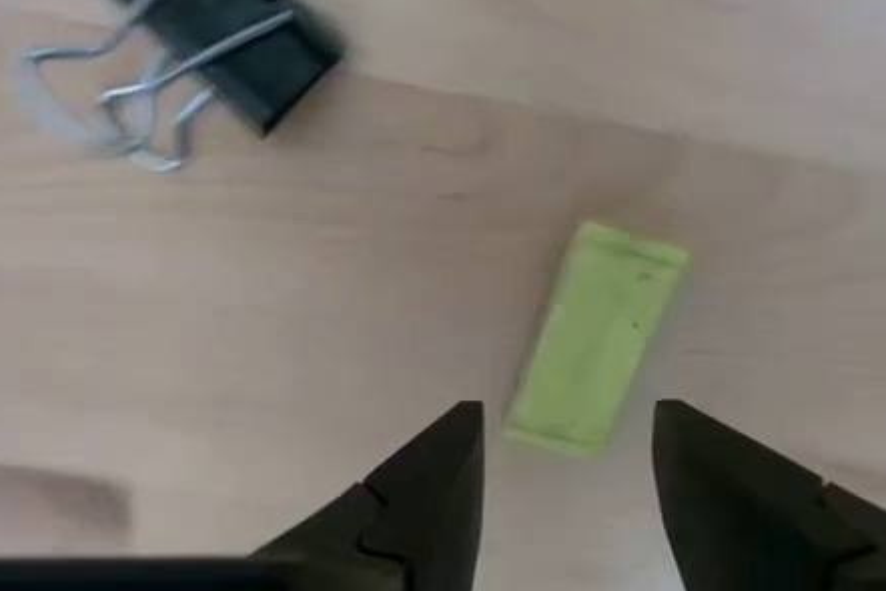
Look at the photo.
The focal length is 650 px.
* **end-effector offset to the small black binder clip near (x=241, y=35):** left: 5.1 cm, up: 6.1 cm, forward: 1.3 cm
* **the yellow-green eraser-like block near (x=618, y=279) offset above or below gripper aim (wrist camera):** up: 2.0 cm
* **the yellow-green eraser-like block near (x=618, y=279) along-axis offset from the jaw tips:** 1.8 cm
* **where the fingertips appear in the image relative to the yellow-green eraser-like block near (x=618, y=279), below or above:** below
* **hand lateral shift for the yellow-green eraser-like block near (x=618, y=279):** right: 1.0 cm
